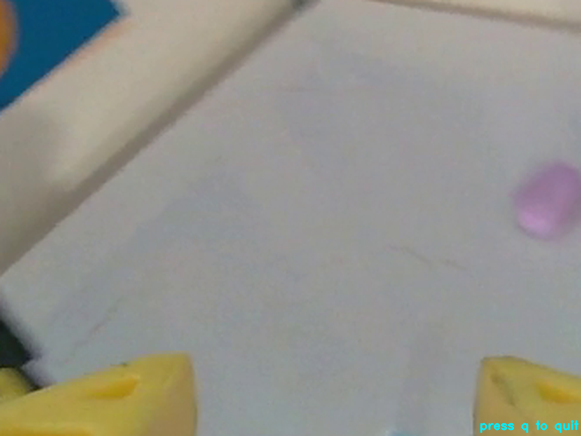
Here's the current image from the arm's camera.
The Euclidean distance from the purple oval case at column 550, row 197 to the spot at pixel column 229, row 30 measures 577 mm.
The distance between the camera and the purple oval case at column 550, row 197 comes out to 496 mm.
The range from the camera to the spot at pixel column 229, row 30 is 939 mm.
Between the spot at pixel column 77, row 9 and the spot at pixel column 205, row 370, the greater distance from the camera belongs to the spot at pixel column 77, row 9.
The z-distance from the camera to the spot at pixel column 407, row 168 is 622 mm.
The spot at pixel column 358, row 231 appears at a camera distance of 598 mm.
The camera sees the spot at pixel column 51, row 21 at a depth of 789 mm.
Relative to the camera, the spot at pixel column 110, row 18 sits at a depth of 831 mm.
